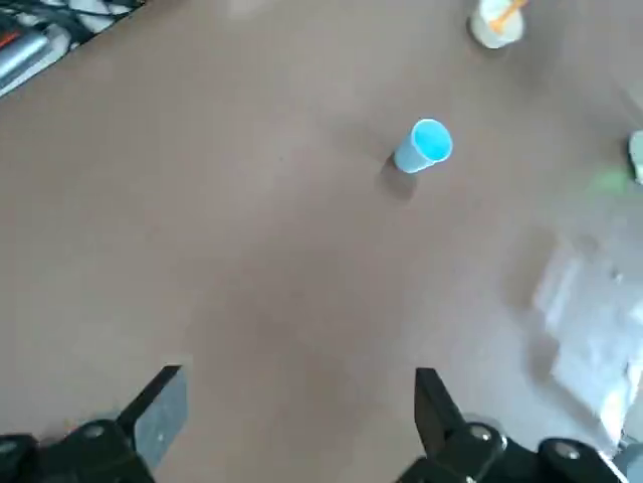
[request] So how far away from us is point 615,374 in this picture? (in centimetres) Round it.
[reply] Depth: 83 centimetres.
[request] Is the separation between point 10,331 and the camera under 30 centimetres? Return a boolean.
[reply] false
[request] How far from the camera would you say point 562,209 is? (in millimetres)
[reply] 872 millimetres or so.
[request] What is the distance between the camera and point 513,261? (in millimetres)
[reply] It's 784 millimetres away.
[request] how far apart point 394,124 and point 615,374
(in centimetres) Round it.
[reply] They're about 71 centimetres apart.
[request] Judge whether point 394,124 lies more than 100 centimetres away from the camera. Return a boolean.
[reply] false
